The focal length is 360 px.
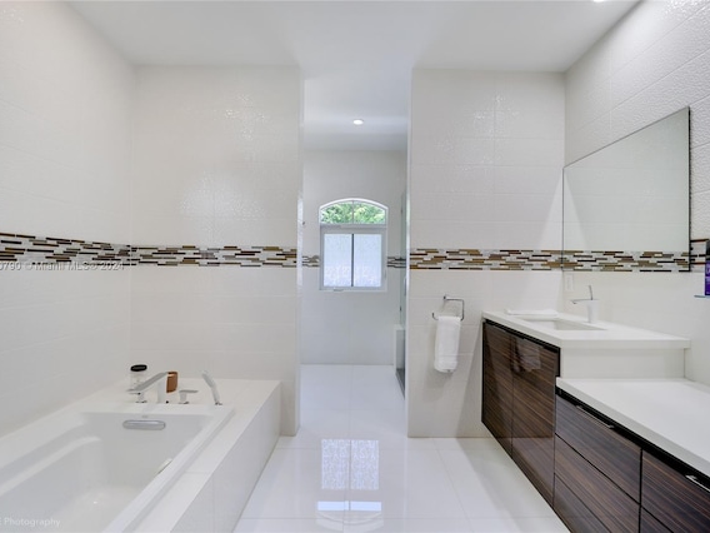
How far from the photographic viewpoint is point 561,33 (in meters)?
2.13

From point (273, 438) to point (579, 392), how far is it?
1834 millimetres

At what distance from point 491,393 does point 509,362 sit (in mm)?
374

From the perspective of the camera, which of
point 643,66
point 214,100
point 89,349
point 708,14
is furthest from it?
point 214,100

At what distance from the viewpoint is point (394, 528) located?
1.68 metres

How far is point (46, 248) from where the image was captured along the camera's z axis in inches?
74.5

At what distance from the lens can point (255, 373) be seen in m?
2.58

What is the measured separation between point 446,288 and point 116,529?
6.94 ft

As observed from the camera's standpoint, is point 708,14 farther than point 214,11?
No

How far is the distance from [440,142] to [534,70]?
33.3 inches

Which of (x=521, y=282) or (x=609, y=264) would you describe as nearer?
(x=609, y=264)

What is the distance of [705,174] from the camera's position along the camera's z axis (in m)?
1.51

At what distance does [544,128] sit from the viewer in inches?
101

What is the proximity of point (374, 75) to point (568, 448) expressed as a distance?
2593 millimetres

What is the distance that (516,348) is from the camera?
2059 mm

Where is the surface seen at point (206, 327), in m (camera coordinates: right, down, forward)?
(-1.05, 0.43, 2.59)

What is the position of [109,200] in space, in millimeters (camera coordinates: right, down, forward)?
(-1583, -425, 2361)

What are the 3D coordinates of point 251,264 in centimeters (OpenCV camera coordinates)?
(-73, -1, 258)

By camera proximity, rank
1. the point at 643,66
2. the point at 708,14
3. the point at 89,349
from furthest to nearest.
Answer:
1. the point at 89,349
2. the point at 643,66
3. the point at 708,14

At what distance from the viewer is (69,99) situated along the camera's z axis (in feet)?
6.62

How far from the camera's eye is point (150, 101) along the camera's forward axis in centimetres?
260

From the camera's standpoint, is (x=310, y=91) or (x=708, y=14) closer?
(x=708, y=14)

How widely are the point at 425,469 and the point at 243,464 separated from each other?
1.08m
